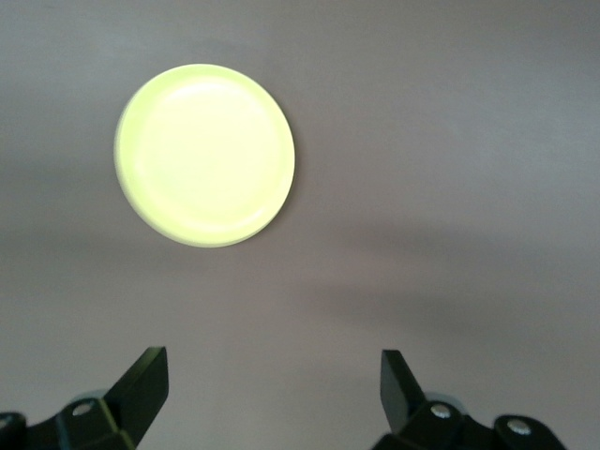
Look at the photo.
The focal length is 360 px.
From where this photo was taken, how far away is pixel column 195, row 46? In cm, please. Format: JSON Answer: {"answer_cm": 36.8}
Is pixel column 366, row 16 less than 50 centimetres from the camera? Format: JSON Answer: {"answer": true}
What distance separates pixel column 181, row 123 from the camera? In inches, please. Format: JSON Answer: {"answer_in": 15.0}
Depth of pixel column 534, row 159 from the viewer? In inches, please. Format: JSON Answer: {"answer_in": 15.4}
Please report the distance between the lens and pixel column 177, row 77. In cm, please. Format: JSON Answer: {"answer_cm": 36.6}
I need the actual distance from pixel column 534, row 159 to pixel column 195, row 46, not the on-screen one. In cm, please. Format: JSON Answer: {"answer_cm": 38.0}
